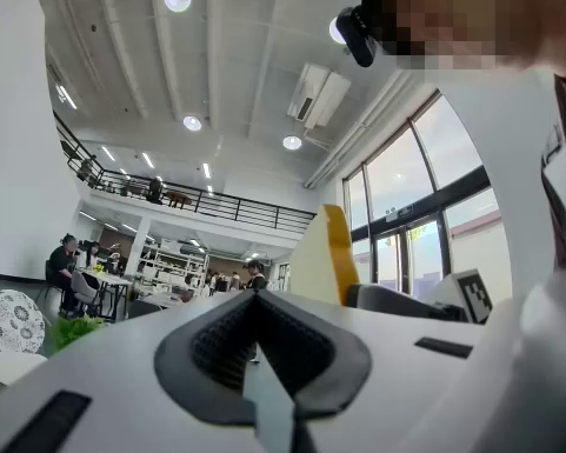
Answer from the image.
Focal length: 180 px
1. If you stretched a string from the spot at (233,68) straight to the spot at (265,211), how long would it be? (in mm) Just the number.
4355
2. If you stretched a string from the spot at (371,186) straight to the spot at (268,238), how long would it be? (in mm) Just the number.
3093
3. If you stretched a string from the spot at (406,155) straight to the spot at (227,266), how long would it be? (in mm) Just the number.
7559
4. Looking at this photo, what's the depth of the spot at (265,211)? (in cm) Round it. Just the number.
575
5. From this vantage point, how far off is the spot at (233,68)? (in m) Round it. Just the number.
3.48
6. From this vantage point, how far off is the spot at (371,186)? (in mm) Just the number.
4283
